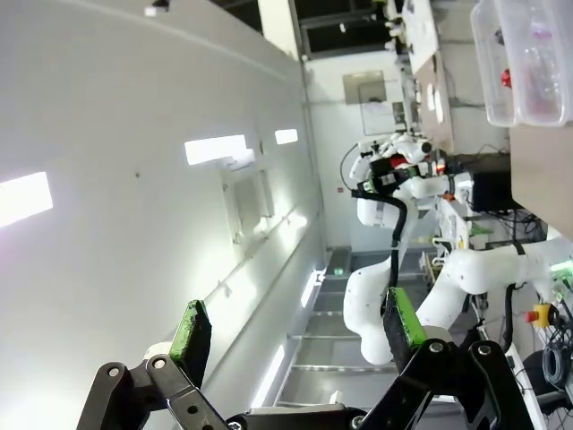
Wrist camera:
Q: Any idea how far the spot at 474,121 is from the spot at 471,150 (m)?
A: 0.22 metres
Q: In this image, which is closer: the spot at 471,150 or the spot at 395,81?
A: the spot at 471,150
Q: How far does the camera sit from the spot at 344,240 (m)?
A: 5.57 metres
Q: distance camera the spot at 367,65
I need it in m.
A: 4.33 metres
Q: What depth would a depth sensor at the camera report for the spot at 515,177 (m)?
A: 0.83 metres
